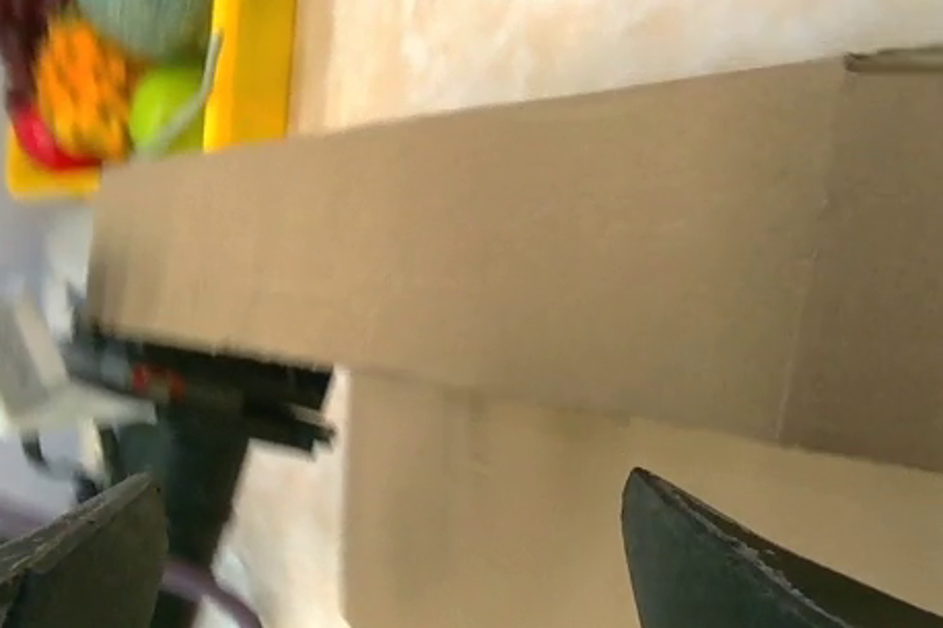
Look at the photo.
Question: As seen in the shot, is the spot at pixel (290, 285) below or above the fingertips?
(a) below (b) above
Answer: (b)

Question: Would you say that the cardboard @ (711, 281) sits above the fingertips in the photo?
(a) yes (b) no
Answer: (a)

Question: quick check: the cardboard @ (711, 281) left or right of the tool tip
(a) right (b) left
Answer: (a)

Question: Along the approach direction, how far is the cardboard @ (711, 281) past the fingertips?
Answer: 19 mm

